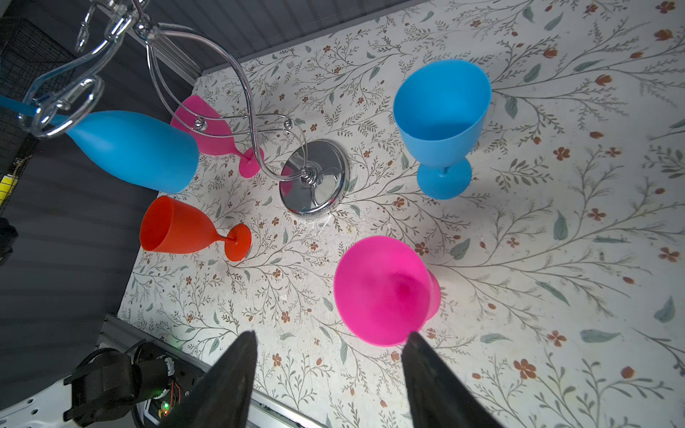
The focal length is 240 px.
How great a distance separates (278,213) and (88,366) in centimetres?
37.4

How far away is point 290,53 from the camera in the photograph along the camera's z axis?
23.98 inches

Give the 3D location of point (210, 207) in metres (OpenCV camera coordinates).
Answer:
(-0.296, -0.007, 0.583)

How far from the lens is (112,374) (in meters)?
0.387

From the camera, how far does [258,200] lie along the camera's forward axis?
0.520 meters

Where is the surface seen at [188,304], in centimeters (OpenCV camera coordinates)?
(-31.4, 19.2, 52.5)

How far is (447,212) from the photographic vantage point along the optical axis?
0.348 metres

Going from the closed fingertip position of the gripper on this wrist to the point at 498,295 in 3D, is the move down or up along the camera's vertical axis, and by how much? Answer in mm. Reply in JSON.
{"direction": "down", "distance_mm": 48}

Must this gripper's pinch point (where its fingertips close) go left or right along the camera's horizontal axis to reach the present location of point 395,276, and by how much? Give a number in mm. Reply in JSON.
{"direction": "right", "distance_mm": 76}

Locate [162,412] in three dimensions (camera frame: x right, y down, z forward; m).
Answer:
(-0.326, 0.363, 0.461)

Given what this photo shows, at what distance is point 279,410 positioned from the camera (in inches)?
14.75

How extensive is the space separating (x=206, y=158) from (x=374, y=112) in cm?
46.1

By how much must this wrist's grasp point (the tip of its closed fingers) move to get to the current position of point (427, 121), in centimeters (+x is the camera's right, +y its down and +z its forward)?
(11.3, -15.0, 19.1)

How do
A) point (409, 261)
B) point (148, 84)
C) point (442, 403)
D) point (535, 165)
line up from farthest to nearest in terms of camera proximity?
point (148, 84)
point (535, 165)
point (409, 261)
point (442, 403)

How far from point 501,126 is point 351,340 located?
1.204ft

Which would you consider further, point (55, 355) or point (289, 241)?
point (55, 355)

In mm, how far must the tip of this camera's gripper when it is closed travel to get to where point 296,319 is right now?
338

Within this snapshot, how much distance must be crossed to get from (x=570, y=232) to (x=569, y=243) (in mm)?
12

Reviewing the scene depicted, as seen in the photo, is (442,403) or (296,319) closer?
(442,403)

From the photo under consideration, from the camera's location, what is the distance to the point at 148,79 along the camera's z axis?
0.713m

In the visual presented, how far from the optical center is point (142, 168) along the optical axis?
262 mm

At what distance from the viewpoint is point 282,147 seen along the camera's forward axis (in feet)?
1.741

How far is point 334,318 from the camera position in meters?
0.377

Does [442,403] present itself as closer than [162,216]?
Yes

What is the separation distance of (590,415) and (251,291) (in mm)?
471

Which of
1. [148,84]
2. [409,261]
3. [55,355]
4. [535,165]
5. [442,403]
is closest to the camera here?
[442,403]

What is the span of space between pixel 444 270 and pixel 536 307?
0.333 ft
